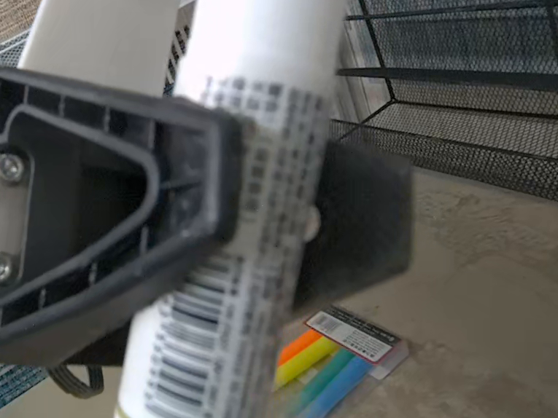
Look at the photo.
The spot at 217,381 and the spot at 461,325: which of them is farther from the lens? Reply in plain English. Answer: the spot at 461,325
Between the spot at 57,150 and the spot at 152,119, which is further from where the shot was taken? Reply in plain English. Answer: Looks like the spot at 57,150.
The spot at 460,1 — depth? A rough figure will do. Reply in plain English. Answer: It's about 65 cm away.
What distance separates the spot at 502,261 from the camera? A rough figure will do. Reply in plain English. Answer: Roughly 60 cm.
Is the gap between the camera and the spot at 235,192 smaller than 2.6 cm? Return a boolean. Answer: False
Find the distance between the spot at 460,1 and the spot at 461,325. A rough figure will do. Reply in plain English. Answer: Roughly 34 cm in a straight line.
